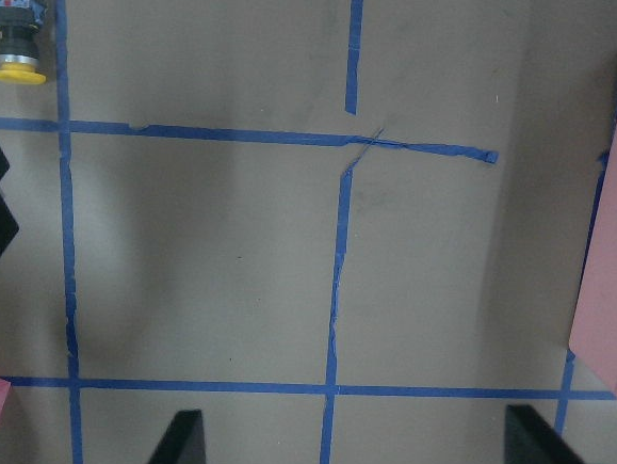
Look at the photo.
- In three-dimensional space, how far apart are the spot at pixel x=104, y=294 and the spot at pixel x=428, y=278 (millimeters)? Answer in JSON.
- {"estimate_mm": 297}
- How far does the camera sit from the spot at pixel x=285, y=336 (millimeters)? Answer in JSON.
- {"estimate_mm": 464}
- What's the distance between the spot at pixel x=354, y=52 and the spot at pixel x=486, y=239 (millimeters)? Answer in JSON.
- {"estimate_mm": 205}
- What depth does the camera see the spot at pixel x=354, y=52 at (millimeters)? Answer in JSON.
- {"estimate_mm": 422}
